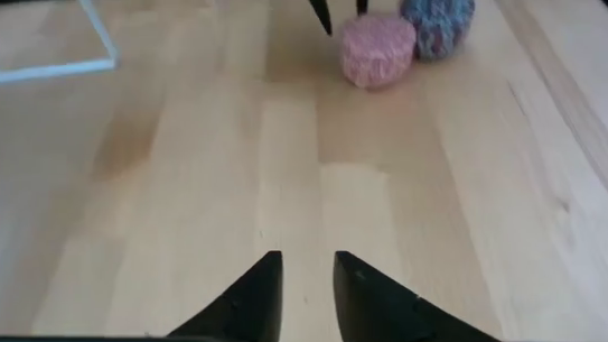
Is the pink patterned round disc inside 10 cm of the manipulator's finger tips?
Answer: no
